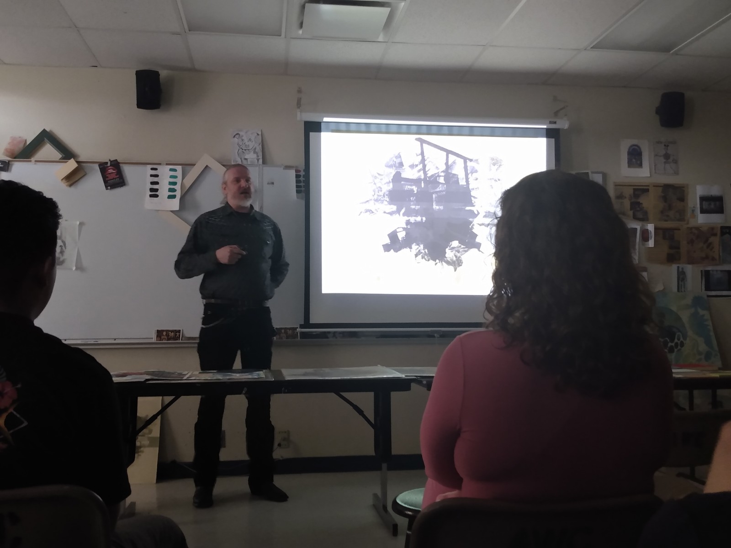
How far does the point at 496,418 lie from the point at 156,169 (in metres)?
2.95

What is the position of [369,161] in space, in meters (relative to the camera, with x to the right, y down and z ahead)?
(0.02, -0.70, 3.42)

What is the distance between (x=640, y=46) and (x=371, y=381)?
2566 millimetres

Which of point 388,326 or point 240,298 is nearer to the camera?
point 240,298

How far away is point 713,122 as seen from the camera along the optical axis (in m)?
3.82

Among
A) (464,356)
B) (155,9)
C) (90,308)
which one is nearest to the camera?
(464,356)

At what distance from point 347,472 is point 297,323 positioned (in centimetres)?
94

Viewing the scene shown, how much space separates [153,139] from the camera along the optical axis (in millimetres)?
3357

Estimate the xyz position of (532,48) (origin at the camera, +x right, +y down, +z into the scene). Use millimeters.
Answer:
(955, -1286, 3156)

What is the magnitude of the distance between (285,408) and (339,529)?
1102 millimetres

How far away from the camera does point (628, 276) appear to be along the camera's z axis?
0.98 metres

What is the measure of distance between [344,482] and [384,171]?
1845 mm

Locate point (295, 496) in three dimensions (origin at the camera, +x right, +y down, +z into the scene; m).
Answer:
(-0.36, 1.13, 2.81)

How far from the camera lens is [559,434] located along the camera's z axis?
0.88 meters

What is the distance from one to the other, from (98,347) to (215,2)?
2.00 m

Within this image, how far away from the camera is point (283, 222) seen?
3381 mm

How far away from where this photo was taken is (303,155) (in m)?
3.43

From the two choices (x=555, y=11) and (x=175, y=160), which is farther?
(x=175, y=160)

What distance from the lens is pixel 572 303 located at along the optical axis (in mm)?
941

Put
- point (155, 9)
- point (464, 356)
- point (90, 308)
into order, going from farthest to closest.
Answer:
point (90, 308)
point (155, 9)
point (464, 356)

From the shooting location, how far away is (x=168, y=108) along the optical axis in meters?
3.38

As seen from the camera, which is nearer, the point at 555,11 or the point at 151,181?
the point at 555,11

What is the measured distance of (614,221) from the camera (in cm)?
101
